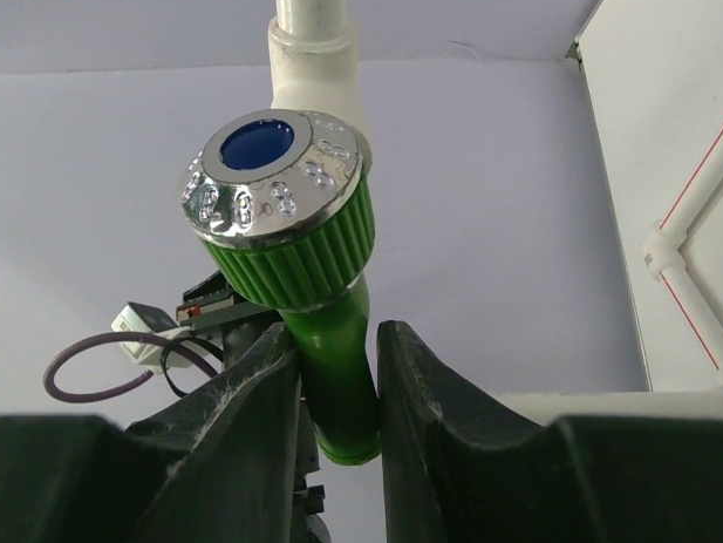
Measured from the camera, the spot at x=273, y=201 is 3.8 in away.
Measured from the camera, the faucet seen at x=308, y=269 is 4.0 in away.
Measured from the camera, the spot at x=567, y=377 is 26.0 in away.
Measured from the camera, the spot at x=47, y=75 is 29.5 in away.
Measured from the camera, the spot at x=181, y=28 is 27.2 in away.
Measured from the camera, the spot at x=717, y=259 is 19.4 in away.
